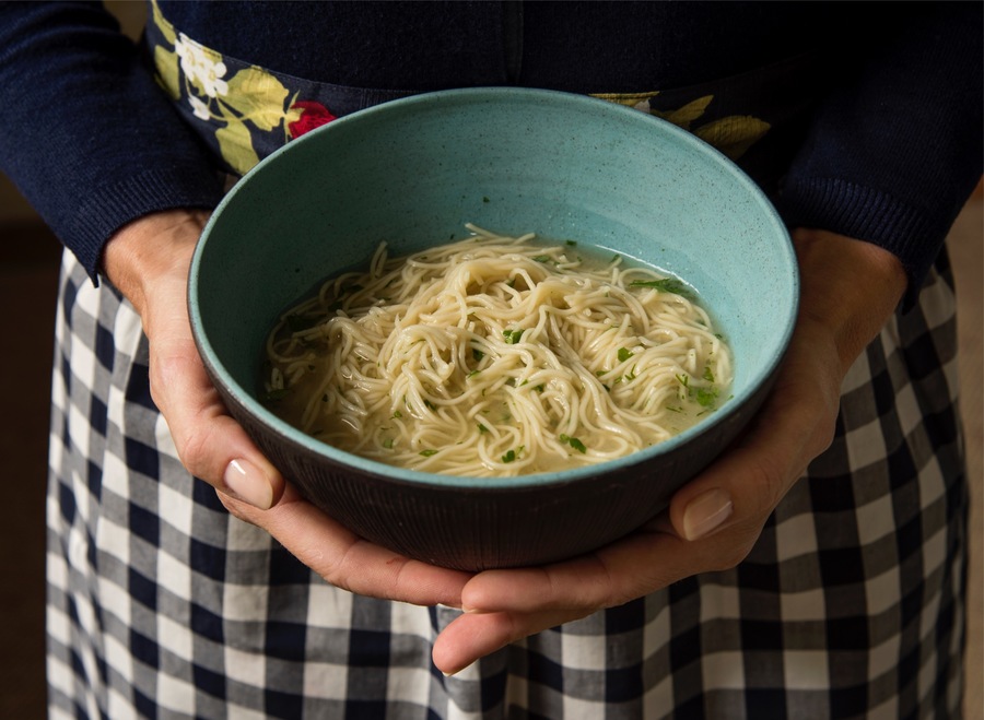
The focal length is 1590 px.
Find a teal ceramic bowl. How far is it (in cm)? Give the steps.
Pixel: (500, 193)
Edges: (189, 307), (797, 276)
Apparent span = sqrt((797 - 189)**2 + (307 - 276)**2) = 609 px
Actual span ~ 19.0 cm
Depth = focal length * actual span / apparent span = 1590 * 19.0 / 609 = 49.6 cm
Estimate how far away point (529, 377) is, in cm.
48.2
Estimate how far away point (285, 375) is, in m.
0.49
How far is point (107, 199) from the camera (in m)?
0.52
